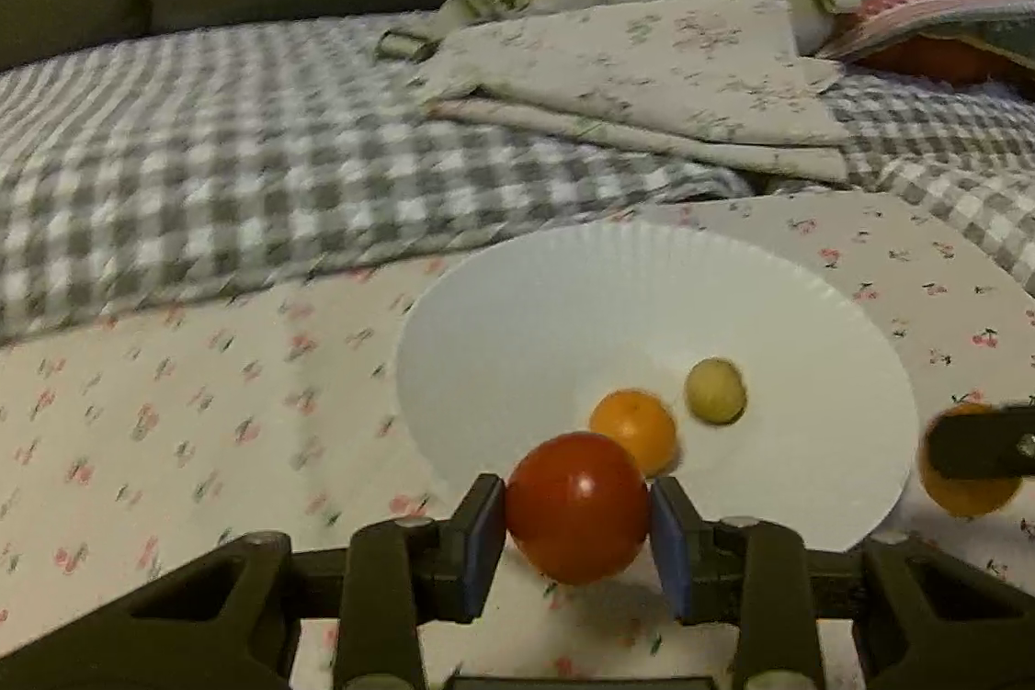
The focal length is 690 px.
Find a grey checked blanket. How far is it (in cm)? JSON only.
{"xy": [115, 178], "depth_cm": 33.9}
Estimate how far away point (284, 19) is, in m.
0.717
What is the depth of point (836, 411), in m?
0.276
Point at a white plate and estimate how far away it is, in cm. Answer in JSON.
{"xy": [543, 323], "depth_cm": 31.6}
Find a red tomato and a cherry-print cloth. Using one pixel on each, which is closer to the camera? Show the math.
Red tomato: at (579, 493), depth ≈ 14.0 cm
Cherry-print cloth: at (23, 485), depth ≈ 23.1 cm
Compare the depths: 14.0 < 23.1
Answer: red tomato
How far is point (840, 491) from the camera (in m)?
0.235
